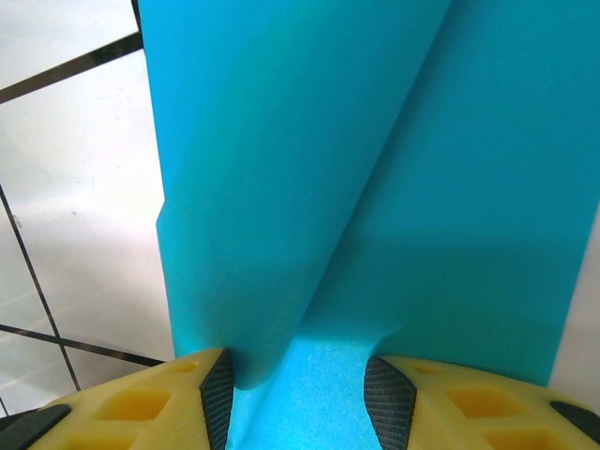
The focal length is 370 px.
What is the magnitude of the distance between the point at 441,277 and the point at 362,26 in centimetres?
4.8

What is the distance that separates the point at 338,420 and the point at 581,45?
9.0cm

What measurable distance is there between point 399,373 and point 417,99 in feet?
0.17

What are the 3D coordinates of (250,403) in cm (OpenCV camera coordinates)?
(-1.5, 5.2, 10.9)

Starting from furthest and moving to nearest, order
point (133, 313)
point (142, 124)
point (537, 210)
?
point (133, 313)
point (142, 124)
point (537, 210)

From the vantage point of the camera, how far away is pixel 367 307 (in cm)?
8.1

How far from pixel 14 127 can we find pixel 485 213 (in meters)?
0.14

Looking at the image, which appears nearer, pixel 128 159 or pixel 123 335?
pixel 128 159

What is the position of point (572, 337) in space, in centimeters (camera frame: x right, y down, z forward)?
(4.7, 1.9, 6.4)

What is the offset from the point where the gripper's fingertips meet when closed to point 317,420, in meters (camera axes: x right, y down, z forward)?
(0.003, 0.017, 0.005)

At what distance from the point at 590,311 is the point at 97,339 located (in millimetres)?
152

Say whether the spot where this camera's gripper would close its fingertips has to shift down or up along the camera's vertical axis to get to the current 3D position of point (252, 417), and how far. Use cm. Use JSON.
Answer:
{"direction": "down", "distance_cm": 2.3}

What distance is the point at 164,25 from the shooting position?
0.08 metres

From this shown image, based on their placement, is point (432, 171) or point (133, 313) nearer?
point (432, 171)

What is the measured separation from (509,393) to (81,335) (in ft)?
0.49

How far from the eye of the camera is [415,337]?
7.8cm

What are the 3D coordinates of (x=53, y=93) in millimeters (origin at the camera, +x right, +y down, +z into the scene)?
(-71, -39, 105)

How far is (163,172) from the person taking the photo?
94 millimetres

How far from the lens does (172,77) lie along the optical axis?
84mm

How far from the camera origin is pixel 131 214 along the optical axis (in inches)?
4.21

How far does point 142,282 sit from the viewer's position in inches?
4.56

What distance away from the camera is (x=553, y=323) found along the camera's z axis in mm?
65

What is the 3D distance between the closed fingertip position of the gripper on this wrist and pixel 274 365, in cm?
1.2

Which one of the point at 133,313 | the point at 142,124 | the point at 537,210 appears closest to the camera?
the point at 537,210

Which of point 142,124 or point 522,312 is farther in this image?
point 142,124

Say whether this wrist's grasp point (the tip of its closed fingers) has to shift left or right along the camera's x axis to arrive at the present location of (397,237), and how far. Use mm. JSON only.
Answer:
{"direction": "right", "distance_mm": 17}

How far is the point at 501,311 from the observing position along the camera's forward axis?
0.224ft
